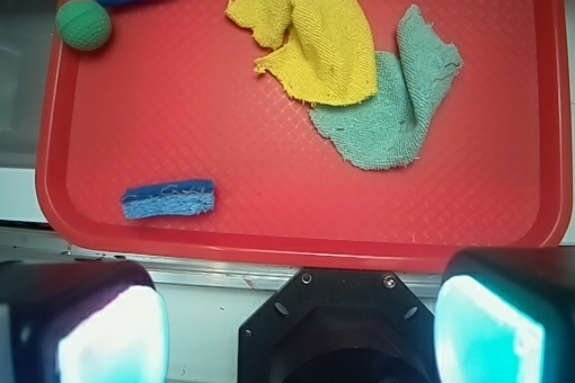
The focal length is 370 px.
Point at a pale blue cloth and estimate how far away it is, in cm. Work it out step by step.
Pixel: (396, 106)
Endpoints: (343, 155), (448, 45)
Size in the image = sqrt((448 - 343)^2 + (155 - 45)^2) = 152 px
Real size ≈ 12.3 cm
Depth = focal length * real size / size in the image = 370 * 12.3 / 152 = 29.9 cm
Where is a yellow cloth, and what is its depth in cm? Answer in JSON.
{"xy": [317, 16], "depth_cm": 27.9}
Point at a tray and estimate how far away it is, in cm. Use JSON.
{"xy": [169, 123], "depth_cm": 30.5}
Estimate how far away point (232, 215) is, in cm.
29.6
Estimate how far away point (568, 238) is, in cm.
29.4
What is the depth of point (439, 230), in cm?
29.2
